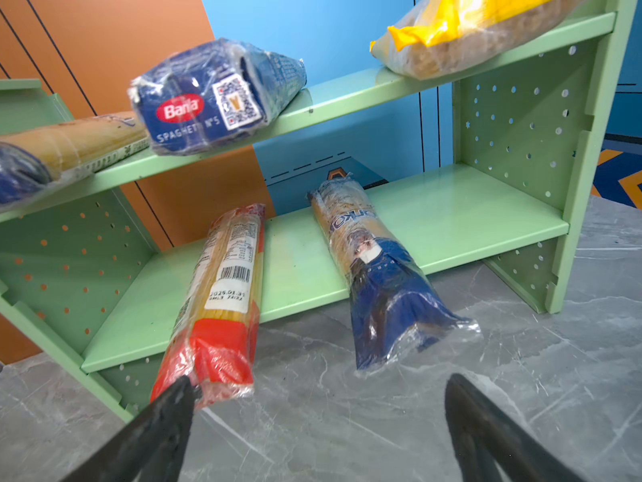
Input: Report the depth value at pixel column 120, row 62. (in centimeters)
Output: Somewhere near 37.9 centimeters.
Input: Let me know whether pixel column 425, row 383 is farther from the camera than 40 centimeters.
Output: no
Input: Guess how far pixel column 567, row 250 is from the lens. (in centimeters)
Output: That's 26.2 centimeters.
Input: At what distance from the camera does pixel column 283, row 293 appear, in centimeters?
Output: It's about 27.3 centimeters away.
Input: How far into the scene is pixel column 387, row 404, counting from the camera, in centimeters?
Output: 28.9 centimeters or so.
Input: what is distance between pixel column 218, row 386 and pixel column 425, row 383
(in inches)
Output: roughly 8.7 inches
